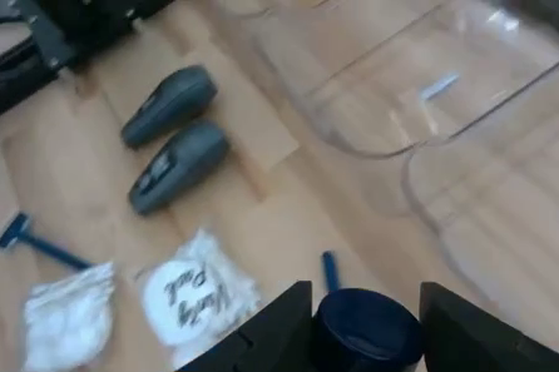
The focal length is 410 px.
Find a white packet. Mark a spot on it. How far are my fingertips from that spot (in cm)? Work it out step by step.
Where the fingertips would meet: at (374, 296), depth ≈ 10.9 cm
White packet: at (201, 293), depth ≈ 31.2 cm
Ahead = object depth − fingertip depth = 31.2 − 10.9 = 20.3 cm
Right of the fingertips ≈ -11.4 cm
Down from the fingertips ≈ 3.2 cm
Straight-line distance = √(ahead² + right² + down²) = √(20.3² + (-11.4)² + 3.2²) = 23.5 cm
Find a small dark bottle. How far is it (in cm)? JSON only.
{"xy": [367, 345], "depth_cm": 9.4}
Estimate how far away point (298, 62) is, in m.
0.425
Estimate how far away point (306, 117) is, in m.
0.393
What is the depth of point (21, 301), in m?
0.374
